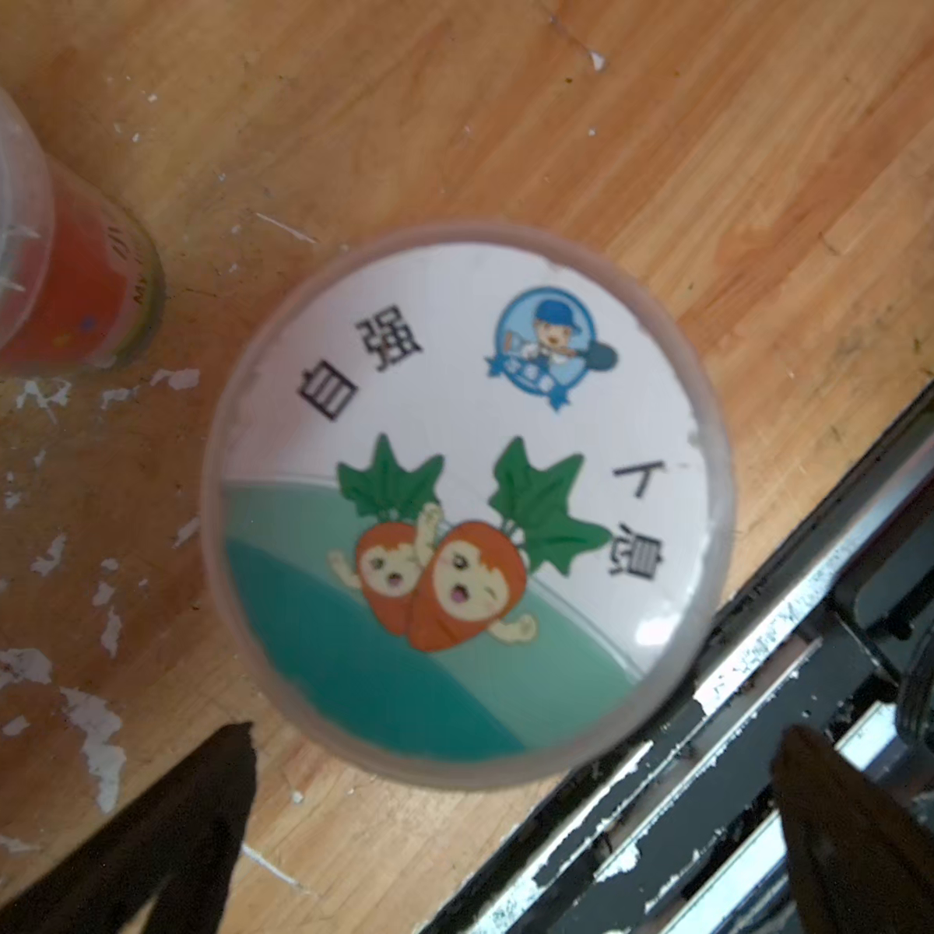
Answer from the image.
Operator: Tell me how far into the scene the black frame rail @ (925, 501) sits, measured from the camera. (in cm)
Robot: 17 centimeters.
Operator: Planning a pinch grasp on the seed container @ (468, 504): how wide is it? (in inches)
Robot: I'd say 3 inches.
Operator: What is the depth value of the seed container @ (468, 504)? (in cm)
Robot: 8 centimeters.
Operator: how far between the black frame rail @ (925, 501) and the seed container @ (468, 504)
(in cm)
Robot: About 17 centimeters.
